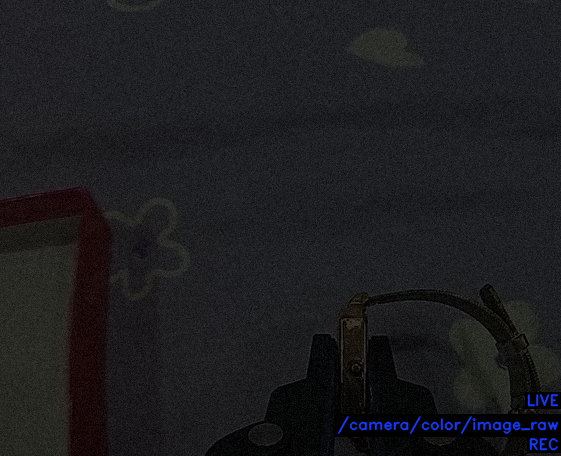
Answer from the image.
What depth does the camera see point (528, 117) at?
181mm
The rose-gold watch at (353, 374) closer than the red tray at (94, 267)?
yes
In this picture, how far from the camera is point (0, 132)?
200mm
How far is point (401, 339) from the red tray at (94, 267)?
110mm
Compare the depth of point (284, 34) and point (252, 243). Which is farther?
point (284, 34)
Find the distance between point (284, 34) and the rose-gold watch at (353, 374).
166mm
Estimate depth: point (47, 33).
215mm
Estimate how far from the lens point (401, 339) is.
142mm
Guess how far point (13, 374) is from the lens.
143mm
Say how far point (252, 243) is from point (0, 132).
158mm
